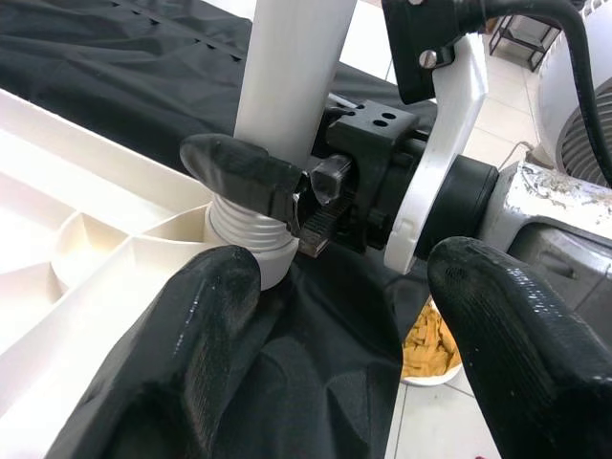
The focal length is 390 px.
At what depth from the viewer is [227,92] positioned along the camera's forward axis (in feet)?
1.068

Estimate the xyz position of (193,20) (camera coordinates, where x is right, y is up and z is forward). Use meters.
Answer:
(-0.123, 0.220, 0.411)

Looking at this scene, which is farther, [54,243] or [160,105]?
[160,105]

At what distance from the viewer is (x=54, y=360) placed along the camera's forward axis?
0.492ft

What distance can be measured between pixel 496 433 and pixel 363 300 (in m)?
0.149

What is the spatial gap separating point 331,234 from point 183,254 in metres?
0.074

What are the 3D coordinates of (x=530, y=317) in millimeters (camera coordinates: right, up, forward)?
(36, -15, 63)

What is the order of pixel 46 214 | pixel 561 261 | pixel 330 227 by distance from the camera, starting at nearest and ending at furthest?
pixel 561 261 < pixel 330 227 < pixel 46 214

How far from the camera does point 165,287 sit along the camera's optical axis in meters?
0.072

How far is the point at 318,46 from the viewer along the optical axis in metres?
0.137

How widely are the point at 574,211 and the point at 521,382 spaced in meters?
0.085

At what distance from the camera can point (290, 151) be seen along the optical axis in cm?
16.2

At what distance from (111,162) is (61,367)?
114mm

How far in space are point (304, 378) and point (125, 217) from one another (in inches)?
4.88

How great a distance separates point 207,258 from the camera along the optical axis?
84 millimetres

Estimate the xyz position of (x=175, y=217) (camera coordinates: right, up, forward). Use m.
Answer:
(-0.068, 0.005, 0.196)

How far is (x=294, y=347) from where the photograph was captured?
18.3 cm

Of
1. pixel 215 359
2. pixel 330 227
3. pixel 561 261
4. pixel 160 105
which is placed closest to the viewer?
pixel 215 359

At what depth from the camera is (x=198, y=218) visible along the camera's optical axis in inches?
7.99

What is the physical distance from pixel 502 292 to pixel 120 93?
11.29 inches

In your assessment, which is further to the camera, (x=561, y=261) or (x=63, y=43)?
(x=63, y=43)

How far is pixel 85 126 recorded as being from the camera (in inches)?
10.38

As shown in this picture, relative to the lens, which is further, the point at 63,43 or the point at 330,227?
the point at 63,43
